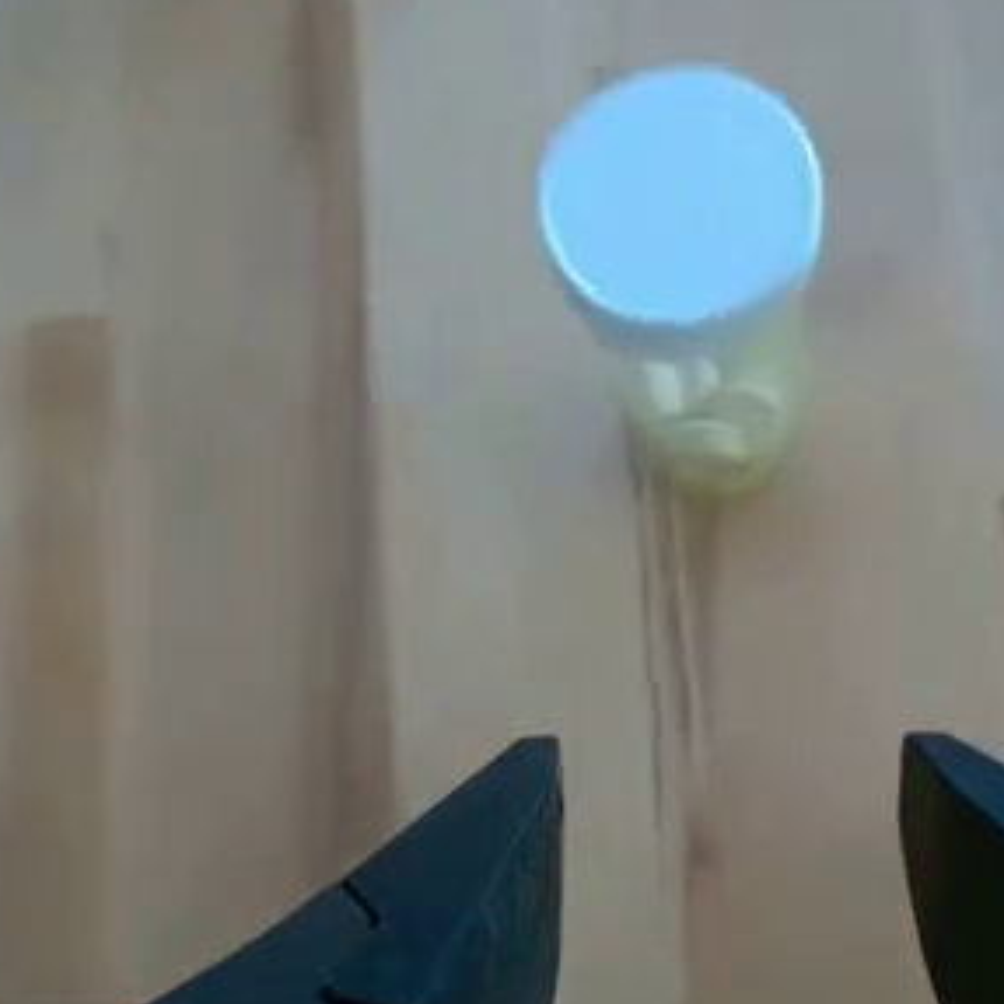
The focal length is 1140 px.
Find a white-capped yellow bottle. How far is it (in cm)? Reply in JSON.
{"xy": [676, 166], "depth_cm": 10.3}
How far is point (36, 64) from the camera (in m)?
0.193
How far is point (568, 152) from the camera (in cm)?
10.5
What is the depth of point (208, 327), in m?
0.177
